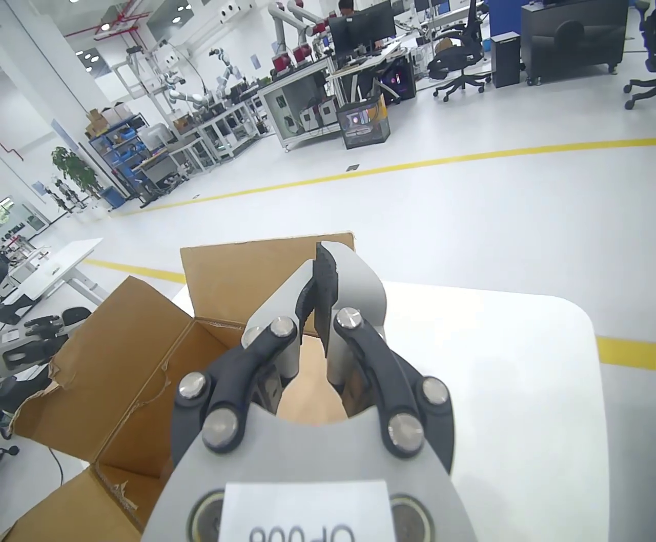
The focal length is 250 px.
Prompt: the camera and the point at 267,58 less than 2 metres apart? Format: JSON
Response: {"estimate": false}

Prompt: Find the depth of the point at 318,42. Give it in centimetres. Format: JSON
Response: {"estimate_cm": 294.2}

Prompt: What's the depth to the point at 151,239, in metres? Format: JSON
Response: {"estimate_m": 3.137}

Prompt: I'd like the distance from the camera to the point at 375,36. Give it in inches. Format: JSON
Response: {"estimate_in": 102.4}

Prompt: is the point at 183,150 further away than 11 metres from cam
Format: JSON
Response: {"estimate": false}

